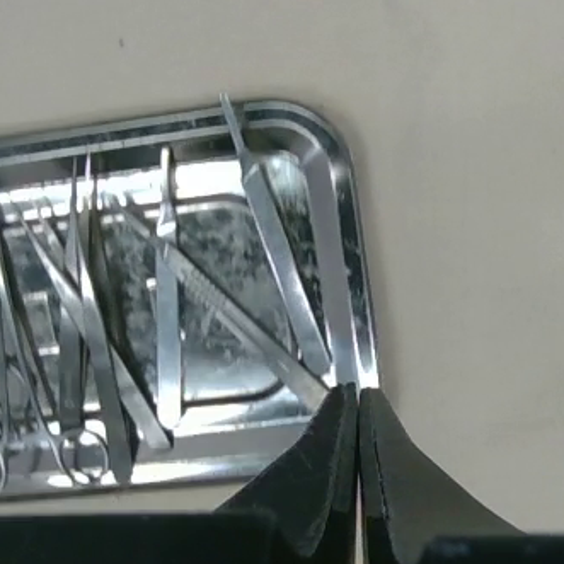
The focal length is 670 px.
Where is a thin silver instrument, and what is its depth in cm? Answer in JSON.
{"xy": [254, 183], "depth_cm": 28.3}
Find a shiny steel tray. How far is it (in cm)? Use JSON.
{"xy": [242, 418], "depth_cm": 30.6}
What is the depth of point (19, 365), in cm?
30.5
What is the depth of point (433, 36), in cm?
26.7
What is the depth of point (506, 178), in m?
0.279
